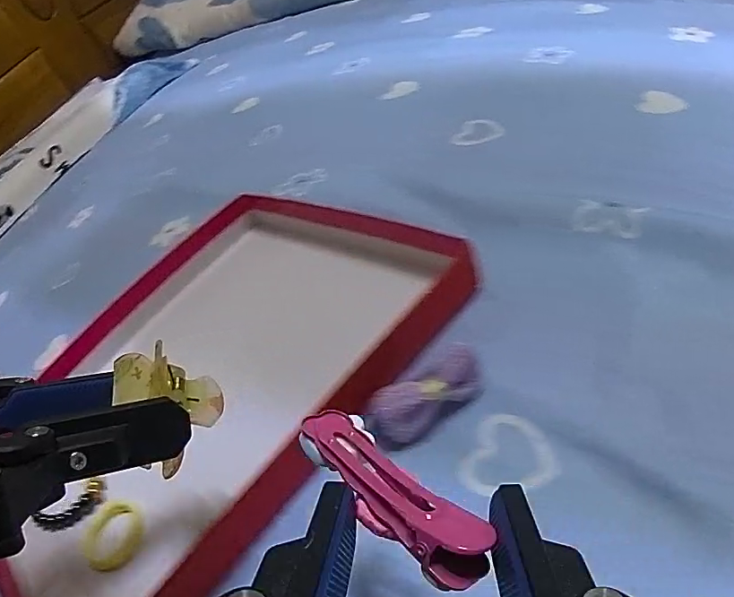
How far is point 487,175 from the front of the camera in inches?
13.75

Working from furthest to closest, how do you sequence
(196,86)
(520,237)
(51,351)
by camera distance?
1. (196,86)
2. (51,351)
3. (520,237)

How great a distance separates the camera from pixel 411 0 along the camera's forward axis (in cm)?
78.3

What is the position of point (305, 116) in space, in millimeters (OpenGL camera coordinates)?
(-66, 189, -550)

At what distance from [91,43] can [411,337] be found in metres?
1.412

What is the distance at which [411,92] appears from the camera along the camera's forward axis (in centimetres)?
49.6

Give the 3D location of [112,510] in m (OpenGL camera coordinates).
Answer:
(-0.135, -0.106, -0.250)

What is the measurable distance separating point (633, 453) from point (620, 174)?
0.189 meters

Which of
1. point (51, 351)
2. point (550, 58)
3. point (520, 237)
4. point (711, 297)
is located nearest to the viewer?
point (711, 297)

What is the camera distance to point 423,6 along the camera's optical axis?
28.84 inches

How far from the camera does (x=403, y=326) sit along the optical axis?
9.57 inches

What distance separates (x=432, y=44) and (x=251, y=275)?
1.260ft

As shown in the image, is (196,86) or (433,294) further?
(196,86)

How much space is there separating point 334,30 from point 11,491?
2.722 ft

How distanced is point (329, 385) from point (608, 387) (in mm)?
131

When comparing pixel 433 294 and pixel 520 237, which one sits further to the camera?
pixel 520 237

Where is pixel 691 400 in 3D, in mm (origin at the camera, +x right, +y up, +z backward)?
(128, -38, -188)

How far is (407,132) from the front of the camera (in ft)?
1.432

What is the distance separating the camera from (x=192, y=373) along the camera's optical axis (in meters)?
0.312

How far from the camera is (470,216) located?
323 mm

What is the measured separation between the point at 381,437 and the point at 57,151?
92.5 cm

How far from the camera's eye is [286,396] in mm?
271

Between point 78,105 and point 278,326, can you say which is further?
point 78,105
